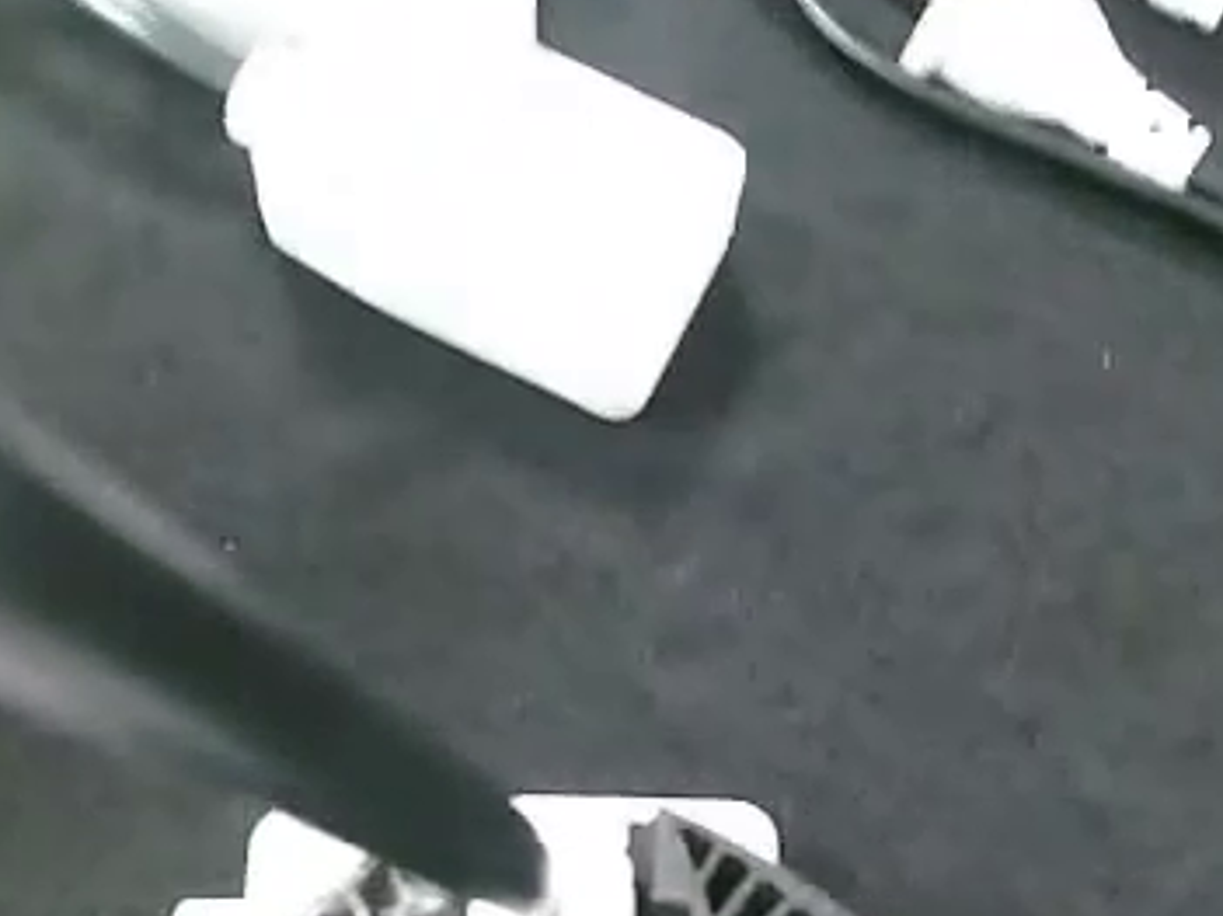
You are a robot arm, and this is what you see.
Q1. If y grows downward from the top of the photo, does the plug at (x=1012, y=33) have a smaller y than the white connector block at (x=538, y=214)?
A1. Yes

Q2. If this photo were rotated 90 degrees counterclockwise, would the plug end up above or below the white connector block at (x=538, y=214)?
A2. Above

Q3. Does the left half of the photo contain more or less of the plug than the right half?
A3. Less

